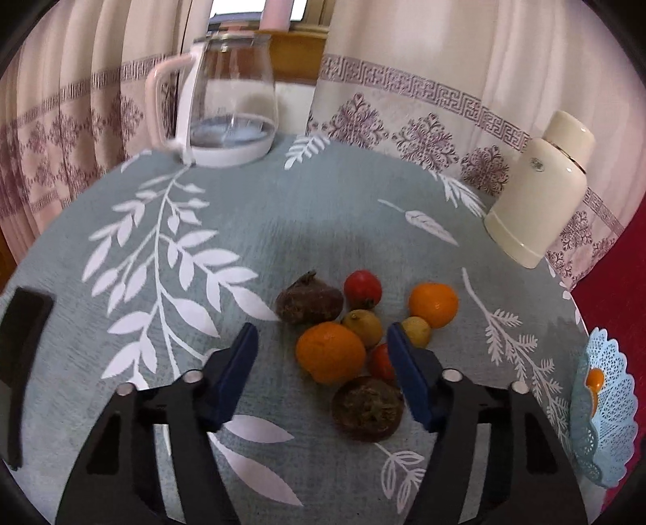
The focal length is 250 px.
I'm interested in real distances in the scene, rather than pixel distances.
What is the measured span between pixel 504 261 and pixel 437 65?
380 mm

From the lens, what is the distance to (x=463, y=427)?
0.159ft

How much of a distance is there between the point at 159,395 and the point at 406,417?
5.50 inches

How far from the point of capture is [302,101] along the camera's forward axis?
1.430 feet

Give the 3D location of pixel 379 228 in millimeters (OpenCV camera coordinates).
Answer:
(62, -38, 255)

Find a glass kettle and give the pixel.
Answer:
[226,101]

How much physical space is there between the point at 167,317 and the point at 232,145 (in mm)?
239

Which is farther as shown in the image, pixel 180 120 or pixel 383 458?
pixel 180 120

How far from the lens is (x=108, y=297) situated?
139 millimetres

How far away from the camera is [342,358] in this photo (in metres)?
0.123

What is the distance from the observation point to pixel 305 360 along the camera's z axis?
125 millimetres

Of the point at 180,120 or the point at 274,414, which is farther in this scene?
the point at 180,120

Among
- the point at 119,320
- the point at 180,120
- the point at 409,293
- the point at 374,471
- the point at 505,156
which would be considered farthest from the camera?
the point at 505,156

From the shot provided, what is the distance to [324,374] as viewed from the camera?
123mm

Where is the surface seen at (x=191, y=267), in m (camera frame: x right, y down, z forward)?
(-0.103, 0.002, 0.179)

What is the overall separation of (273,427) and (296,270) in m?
0.120

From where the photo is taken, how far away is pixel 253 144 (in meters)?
0.302

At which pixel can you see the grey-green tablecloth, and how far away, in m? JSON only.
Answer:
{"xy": [162, 242], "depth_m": 0.187}

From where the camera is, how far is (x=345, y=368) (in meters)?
0.123
